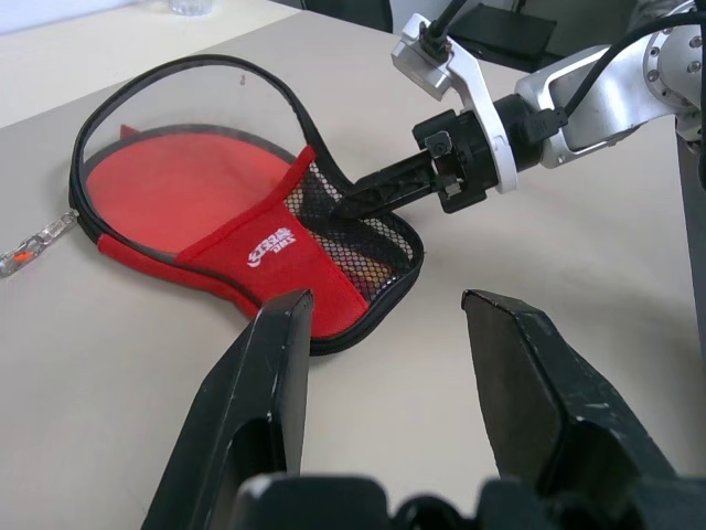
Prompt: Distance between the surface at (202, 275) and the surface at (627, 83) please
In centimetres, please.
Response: 27.0cm

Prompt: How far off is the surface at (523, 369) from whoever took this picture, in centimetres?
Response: About 7.1cm from the camera.

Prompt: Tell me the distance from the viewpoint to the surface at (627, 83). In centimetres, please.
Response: Roughly 24.1cm from the viewpoint.

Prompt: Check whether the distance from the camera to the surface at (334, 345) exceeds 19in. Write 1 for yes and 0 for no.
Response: 0

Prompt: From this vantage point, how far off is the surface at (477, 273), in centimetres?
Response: It's 32.0cm away.

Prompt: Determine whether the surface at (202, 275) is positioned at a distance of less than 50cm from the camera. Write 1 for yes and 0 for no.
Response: 1

